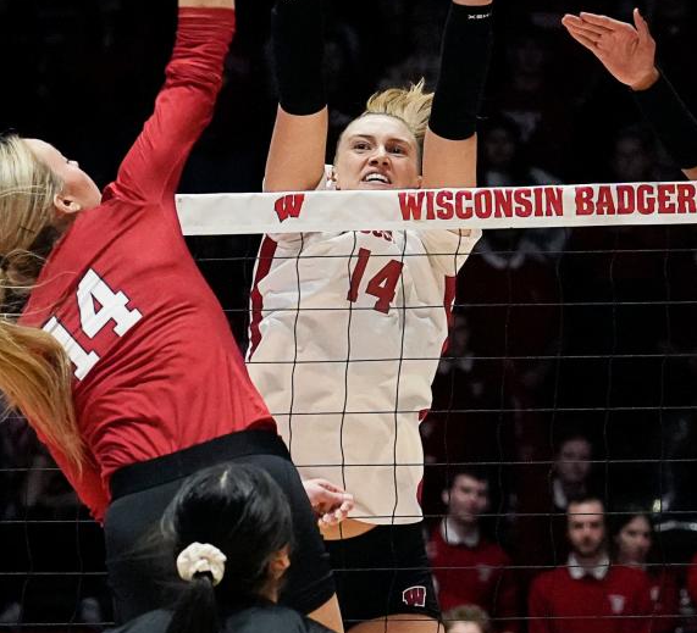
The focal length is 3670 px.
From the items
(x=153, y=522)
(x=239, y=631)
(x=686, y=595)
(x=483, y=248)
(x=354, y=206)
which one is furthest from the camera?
(x=483, y=248)

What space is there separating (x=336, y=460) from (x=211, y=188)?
31.8ft

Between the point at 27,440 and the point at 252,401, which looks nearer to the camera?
the point at 252,401

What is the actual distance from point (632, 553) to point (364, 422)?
5.86 metres

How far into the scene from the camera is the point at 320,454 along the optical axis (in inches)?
383

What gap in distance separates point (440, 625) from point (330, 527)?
1.32 feet

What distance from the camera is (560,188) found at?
9.45m

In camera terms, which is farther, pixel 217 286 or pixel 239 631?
pixel 217 286

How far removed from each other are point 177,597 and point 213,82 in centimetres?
213

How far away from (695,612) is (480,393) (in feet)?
9.36

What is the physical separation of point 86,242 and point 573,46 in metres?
12.3

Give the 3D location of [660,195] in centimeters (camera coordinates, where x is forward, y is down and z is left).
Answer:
(941, -31, -80)

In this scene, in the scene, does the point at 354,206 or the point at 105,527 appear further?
the point at 354,206

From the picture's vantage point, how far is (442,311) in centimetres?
999

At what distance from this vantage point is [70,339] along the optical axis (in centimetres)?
760

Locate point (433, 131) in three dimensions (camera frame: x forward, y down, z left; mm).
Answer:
(9765, -494, -227)

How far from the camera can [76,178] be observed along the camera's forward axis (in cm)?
793

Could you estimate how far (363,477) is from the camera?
974 cm

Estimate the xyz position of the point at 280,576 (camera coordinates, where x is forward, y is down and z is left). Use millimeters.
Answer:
(6119, 433, 114)

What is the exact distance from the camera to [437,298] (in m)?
10.0

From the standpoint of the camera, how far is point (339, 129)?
1880 centimetres

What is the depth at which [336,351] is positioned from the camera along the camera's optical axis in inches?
387

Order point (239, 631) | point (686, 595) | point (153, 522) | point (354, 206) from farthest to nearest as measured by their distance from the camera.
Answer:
point (686, 595)
point (354, 206)
point (153, 522)
point (239, 631)
